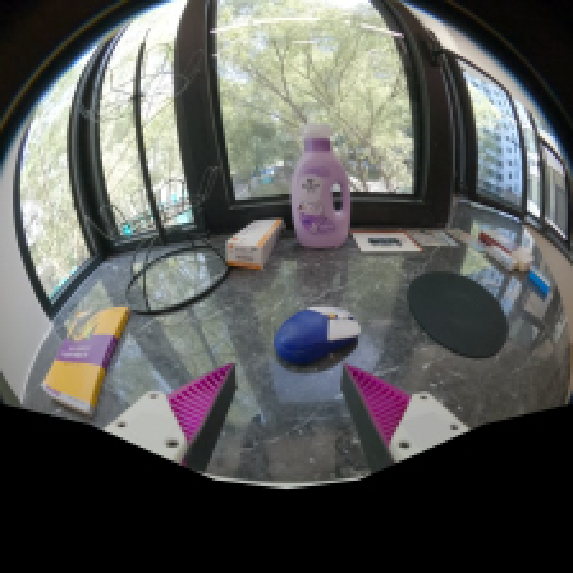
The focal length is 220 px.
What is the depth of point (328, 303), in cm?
33.8
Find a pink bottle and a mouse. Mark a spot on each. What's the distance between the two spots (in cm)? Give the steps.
Pink bottle: pixel (318, 223), depth ≈ 45.4 cm
Mouse: pixel (313, 333), depth ≈ 24.0 cm
Gap in the image plane ≈ 18.6 cm
Depth gap = 45.4 - 24.0 = 21.4 cm
Distance = √(gap in the image plane² + depth gap²) = √(18.6² + 21.4²) = 28.4 cm
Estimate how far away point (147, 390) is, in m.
0.22
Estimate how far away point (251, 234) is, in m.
0.46
